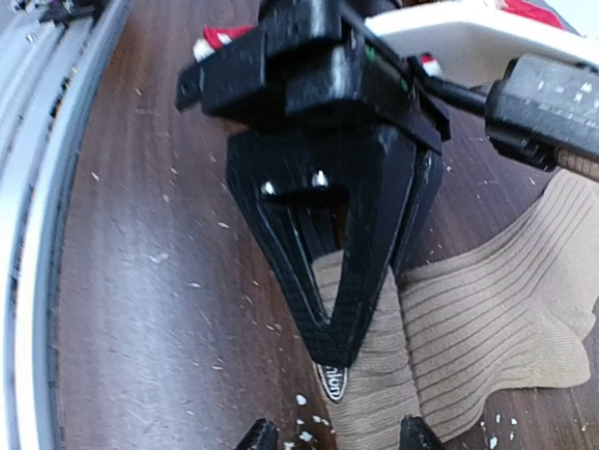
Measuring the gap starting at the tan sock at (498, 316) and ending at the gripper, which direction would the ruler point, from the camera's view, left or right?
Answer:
Left
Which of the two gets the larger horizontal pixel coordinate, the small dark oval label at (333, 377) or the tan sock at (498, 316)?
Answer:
The tan sock
